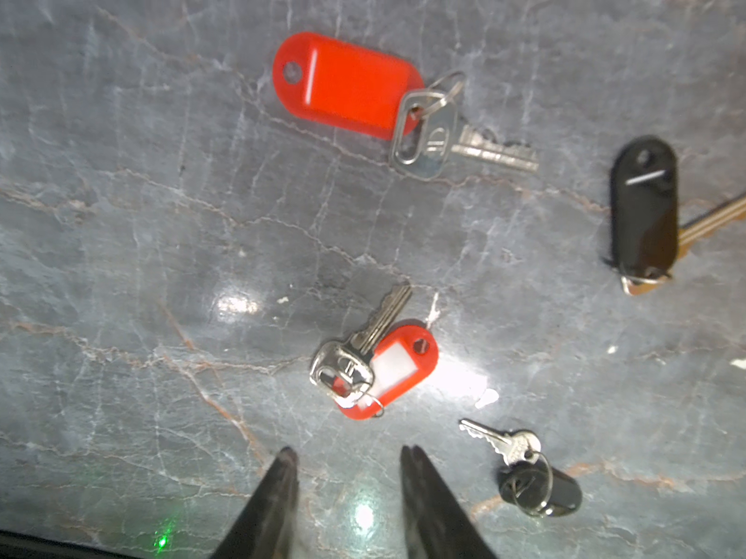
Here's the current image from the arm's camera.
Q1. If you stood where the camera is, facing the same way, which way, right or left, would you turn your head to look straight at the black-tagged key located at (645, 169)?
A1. right

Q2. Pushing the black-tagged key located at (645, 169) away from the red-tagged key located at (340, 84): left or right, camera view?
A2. right

